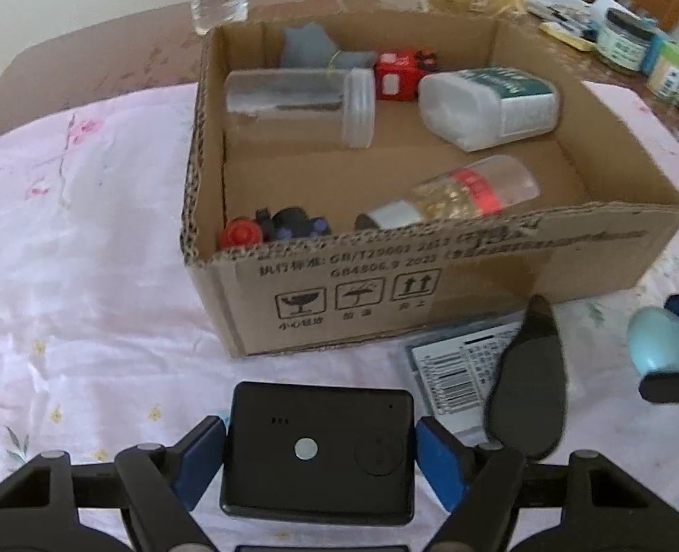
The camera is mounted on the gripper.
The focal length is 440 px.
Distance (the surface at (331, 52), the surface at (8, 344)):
286 millimeters
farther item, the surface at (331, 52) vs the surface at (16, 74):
The surface at (16, 74)
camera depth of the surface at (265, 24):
300 millimeters
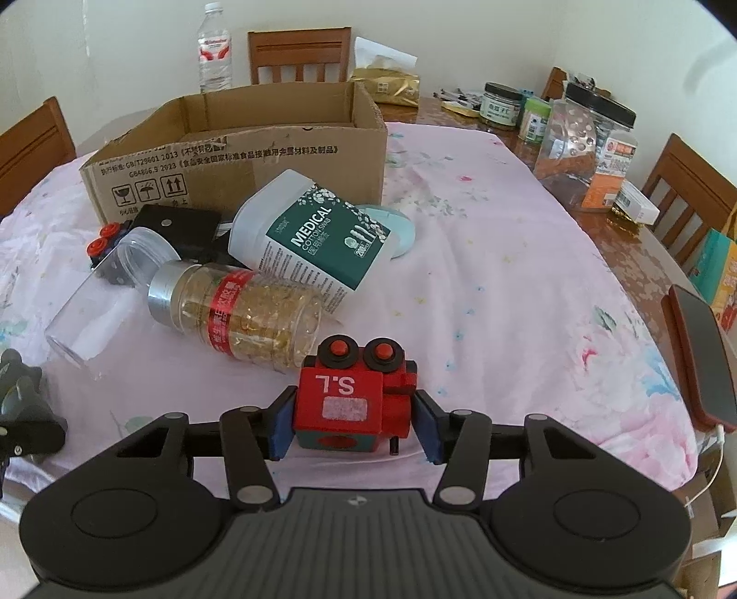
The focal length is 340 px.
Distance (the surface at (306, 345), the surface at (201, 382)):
62 millimeters
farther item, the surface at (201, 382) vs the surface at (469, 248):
The surface at (469, 248)
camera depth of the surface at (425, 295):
219 millimeters
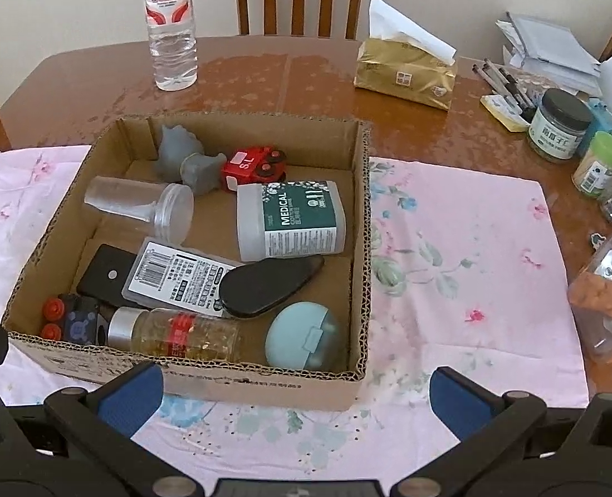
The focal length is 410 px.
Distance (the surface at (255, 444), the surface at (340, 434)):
61 millimeters
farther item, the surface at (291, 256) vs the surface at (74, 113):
The surface at (74, 113)
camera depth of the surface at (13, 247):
355 millimeters
